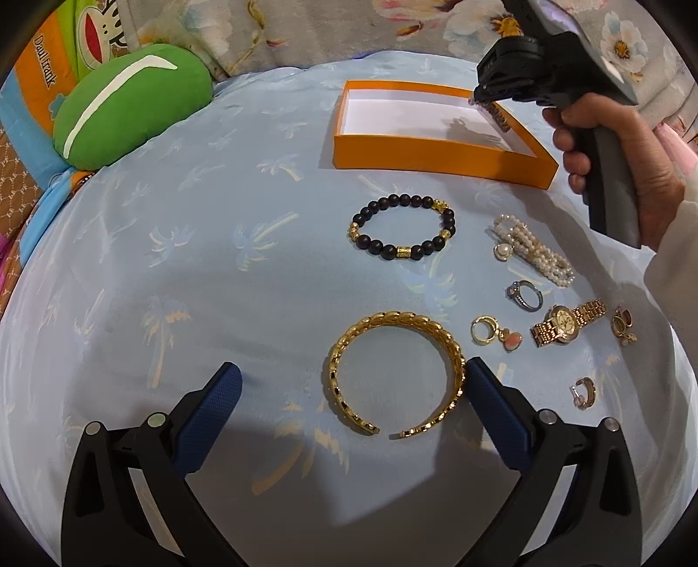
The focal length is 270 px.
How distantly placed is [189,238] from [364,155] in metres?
0.149

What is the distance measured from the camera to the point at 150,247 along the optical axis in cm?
16.7

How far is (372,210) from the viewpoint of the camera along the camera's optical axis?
17.0 cm

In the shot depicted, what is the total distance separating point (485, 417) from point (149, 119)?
577 mm

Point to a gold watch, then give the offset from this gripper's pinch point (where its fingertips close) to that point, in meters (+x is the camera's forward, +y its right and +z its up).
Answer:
(567, 322), offset (-0.015, 0.126, 0.012)

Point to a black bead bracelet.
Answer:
(404, 233)

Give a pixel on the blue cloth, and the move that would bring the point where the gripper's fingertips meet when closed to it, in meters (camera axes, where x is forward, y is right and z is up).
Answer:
[175,261], offset (0.026, -0.120, 0.050)

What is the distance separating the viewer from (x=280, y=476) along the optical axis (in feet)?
0.287

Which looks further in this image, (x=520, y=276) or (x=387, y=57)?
(x=387, y=57)

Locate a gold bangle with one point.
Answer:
(395, 373)

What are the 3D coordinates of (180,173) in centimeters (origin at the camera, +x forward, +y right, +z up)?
(23.1, -18.2, 11.9)

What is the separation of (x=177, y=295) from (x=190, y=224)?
68 mm

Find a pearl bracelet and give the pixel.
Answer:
[532, 250]

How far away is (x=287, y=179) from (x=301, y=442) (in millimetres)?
187

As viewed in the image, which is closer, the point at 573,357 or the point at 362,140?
the point at 573,357

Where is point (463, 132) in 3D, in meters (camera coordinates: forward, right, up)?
(0.259, 0.134, 0.177)

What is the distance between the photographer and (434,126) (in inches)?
10.47

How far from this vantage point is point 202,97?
1.220 ft

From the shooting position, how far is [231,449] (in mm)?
93

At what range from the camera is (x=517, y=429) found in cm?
6.2

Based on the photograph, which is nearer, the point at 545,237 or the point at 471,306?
the point at 471,306

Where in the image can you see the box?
(436, 152)

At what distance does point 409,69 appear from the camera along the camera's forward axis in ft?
1.160
